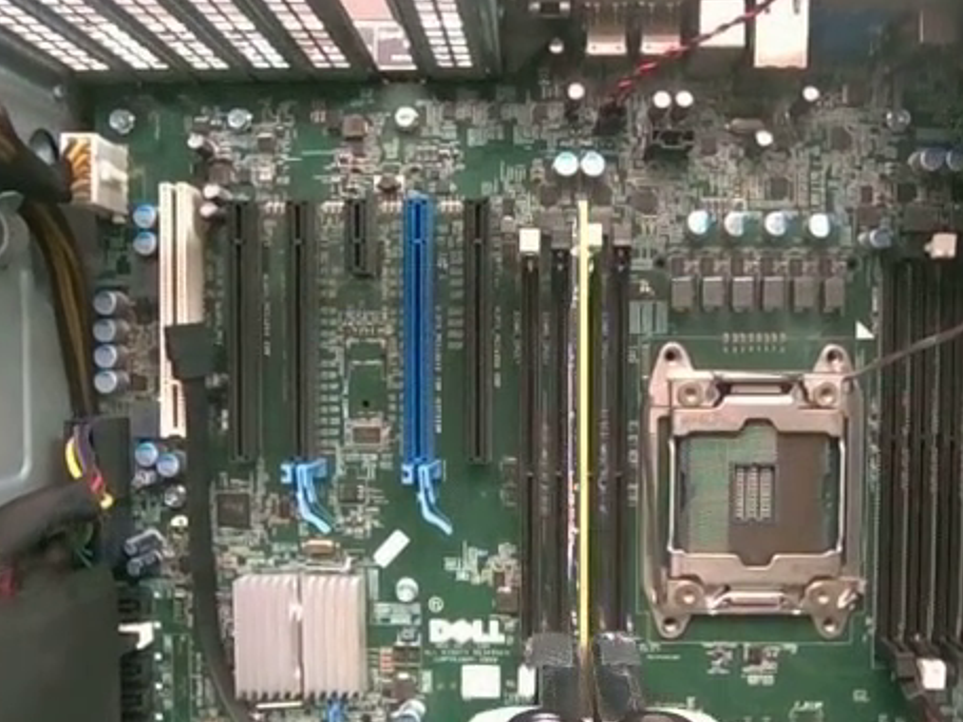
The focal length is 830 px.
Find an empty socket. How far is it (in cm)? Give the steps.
Pixel: (750, 482)
Opposite edges: (751, 372), (751, 615)
Apparent size = 615 - 372 = 243 px
Physical size ≈ 8.4 cm
Depth = focal length × physical size / apparent size = 830 × 8.4 / 243 = 28.7 cm
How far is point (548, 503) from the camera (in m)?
0.289
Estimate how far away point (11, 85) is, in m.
0.258
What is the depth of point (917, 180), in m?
0.288
